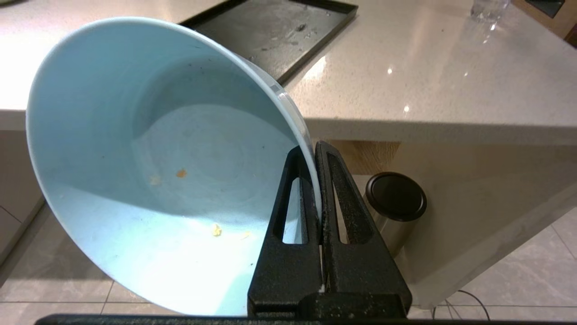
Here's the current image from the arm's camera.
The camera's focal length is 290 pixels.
Where along the depth axis is the black lid @ (396, 199), counting from the camera? -> 38.1 in.
The spot at pixel (133, 310) or the spot at pixel (401, 65), which one's closer? -> The spot at pixel (401, 65).
Please verify whether the lens is less than 50 in from the spot at pixel (321, 33). True or false? -> True.
does the spot at pixel (360, 127) exceed 9 in in distance from the camera
True or false? -> True.
